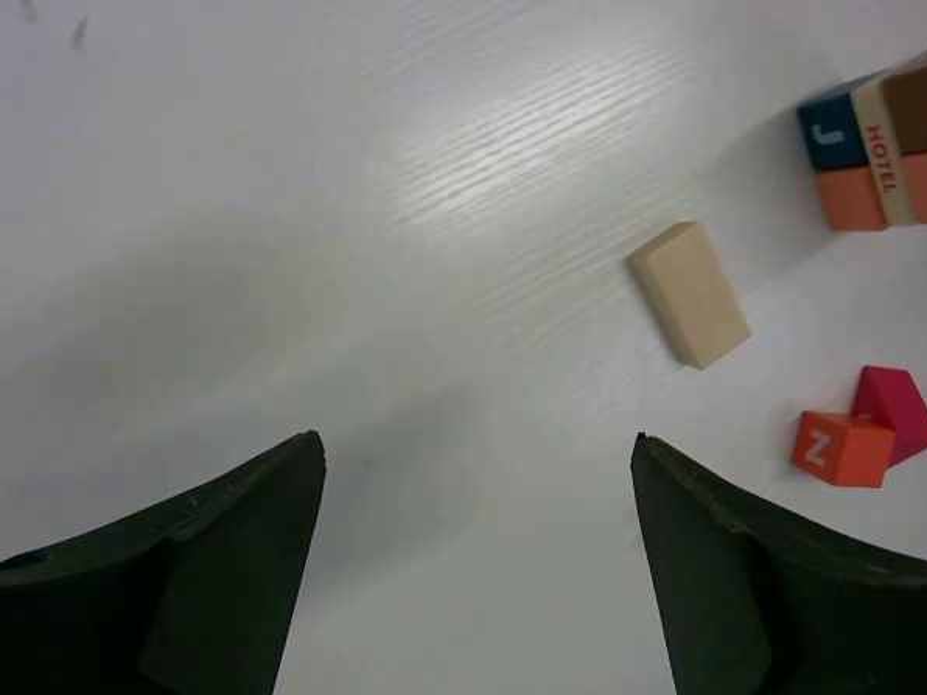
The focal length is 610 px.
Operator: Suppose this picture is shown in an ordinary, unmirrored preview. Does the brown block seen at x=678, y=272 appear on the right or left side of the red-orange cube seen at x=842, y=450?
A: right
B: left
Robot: B
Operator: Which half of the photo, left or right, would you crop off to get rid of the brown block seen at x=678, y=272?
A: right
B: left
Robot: A
